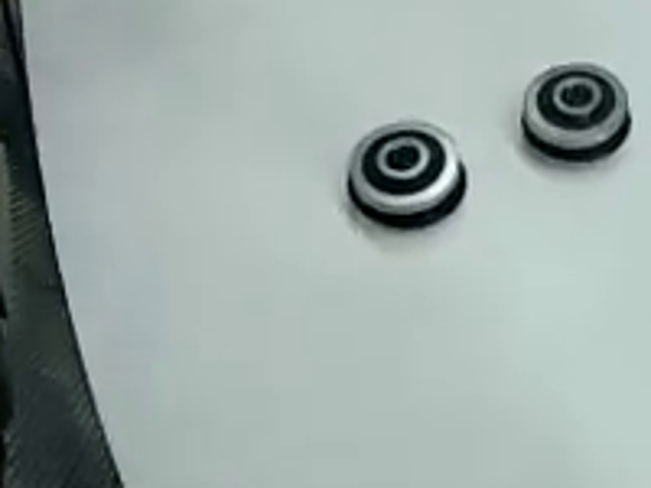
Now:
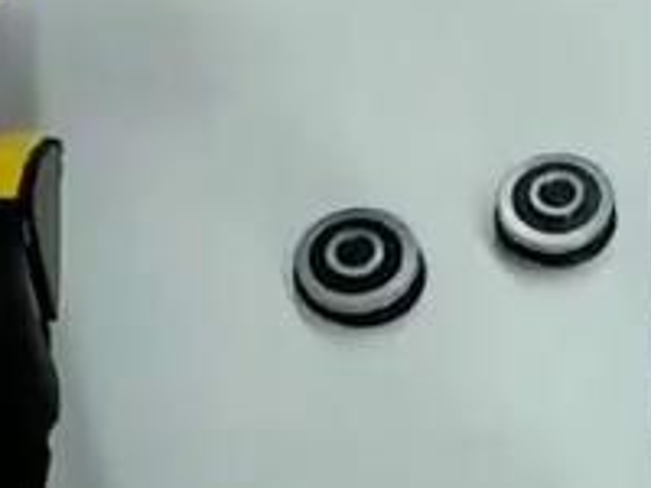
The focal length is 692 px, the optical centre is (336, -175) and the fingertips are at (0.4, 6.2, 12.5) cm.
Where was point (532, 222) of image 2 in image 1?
[555, 121]
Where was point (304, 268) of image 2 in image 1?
[357, 175]
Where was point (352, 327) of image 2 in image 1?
[400, 229]
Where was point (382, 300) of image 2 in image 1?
[428, 202]
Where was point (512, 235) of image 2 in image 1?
[538, 135]
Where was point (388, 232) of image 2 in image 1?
[432, 140]
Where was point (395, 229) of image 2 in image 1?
[437, 137]
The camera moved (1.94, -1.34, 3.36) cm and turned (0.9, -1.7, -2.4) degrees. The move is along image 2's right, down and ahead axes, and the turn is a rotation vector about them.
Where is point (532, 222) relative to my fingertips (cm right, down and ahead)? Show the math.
Same point in image 1: (555, 121)
Lens distortion: too large to triangulate
Depth: about 19.8 cm
Right of the camera: about 6.5 cm
Down from the camera: about 13.3 cm
From the fingertips = (right, down, depth) - fingertips = (6.5, 13.3, 19.8) - (0.4, 6.2, 12.5) = (6.1, 7.1, 7.3) cm
Between the fingers? no
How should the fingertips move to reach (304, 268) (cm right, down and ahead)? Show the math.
Same point in image 1: (357, 175)
Lens distortion: too large to triangulate
Depth: about 19.6 cm
Right of the camera: about -1.1 cm
Down from the camera: about 14.7 cm
From the fingertips = (right, down, depth) - fingertips = (-1.1, 14.7, 19.6) - (0.4, 6.2, 12.5) = (-1.5, 8.5, 7.1) cm
Between the fingers? no
